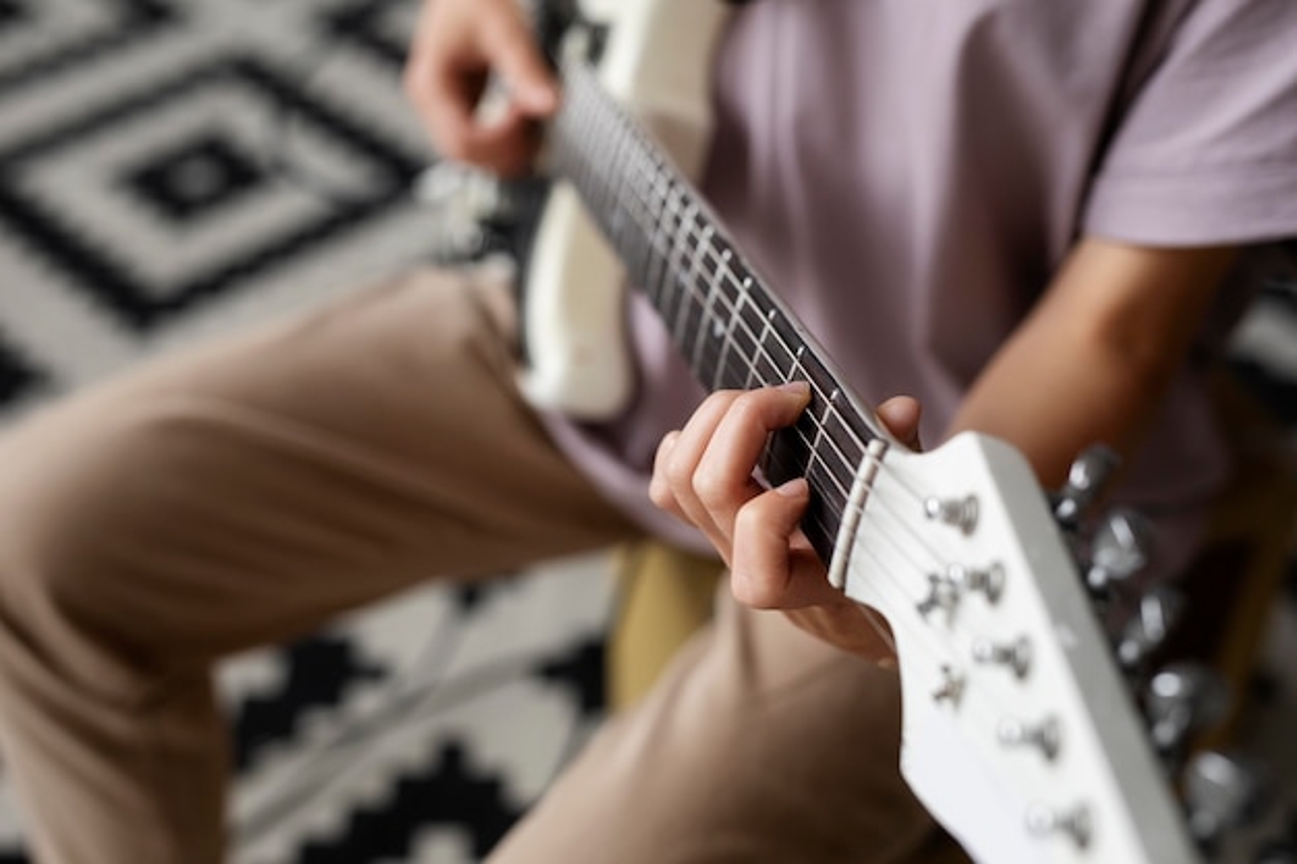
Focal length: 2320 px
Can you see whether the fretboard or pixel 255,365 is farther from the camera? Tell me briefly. Pixel 255,365 lies farther out.
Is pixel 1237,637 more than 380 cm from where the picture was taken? no
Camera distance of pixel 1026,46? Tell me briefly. Estimated at 120 cm.
